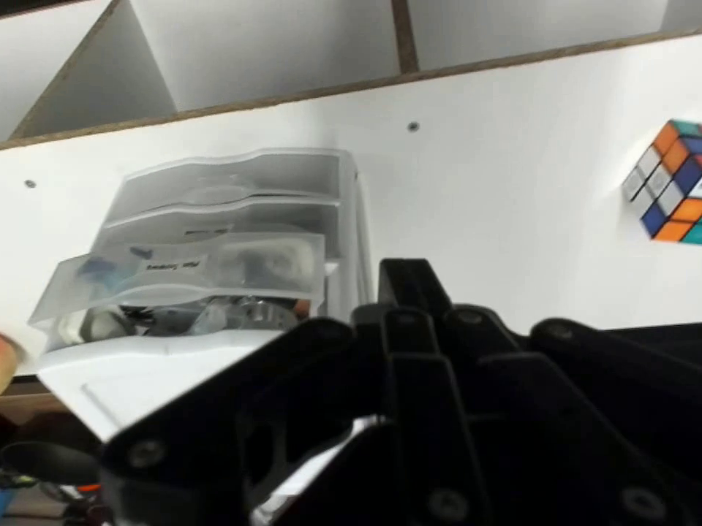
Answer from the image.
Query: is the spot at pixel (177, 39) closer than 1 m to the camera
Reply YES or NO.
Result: YES
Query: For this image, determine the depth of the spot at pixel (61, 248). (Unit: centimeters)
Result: 45.9
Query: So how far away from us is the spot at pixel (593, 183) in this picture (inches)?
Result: 16.3
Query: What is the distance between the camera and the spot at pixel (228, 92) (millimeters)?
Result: 682
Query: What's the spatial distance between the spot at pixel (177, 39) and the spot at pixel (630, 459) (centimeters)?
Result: 67.5
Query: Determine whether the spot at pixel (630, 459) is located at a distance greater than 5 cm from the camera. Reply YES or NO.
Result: YES
